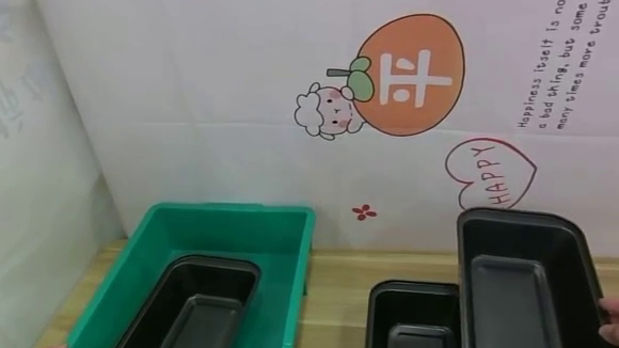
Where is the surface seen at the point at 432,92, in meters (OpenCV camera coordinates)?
(0.144, -0.105, 0.609)

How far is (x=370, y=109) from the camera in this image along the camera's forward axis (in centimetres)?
62.7

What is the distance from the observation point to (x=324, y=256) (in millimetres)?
781

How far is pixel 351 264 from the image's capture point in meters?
0.755

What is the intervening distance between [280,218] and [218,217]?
9.1 cm

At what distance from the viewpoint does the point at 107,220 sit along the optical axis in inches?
31.15

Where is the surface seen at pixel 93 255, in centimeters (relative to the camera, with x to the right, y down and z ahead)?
(-33.6, 14.1, 76.7)

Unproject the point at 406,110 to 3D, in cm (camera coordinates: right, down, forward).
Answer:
(11.7, -8.5, 62.6)

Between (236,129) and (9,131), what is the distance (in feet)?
0.859

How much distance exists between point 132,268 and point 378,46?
17.13 inches

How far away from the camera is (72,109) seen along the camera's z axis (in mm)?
673

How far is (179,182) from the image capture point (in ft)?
2.402

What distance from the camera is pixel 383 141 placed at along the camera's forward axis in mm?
655

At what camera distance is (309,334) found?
63.2cm

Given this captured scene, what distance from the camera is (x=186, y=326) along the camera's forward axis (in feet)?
2.101

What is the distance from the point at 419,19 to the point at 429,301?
1.241ft
